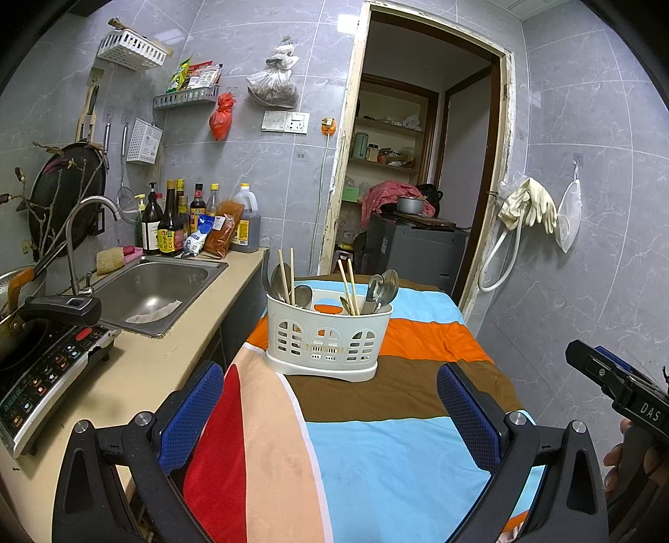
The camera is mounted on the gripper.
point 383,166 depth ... 201 centimeters
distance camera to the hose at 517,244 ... 85 centimeters
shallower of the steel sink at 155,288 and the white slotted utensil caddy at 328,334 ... the white slotted utensil caddy
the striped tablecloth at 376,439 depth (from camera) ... 29 centimeters
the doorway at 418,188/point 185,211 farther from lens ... the doorway at 418,188
